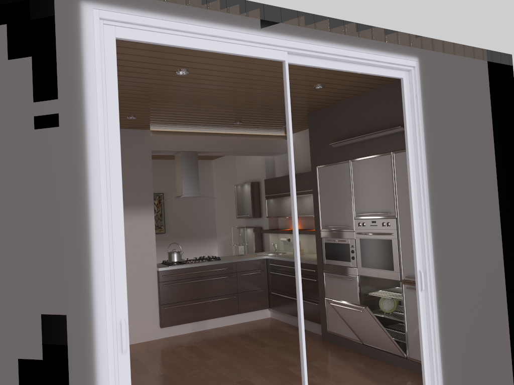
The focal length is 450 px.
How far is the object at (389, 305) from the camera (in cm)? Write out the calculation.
Edges: (378, 303), (398, 303)
Actual span ~ 20.5 cm
Apparent span = 398 - 378 = 20 px
Depth = focal length * actual span / apparent span = 450 * 20.5 / 20 = 461.2 cm
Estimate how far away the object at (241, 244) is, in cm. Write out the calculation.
Edges: (240, 234), (241, 255)
Actual span ~ 31.9 cm
Apparent span = sqrt((241 - 240)**2 + (255 - 234)**2) = 21 px
Depth = focal length * actual span / apparent span = 450 * 31.9 / 21 = 683.6 cm
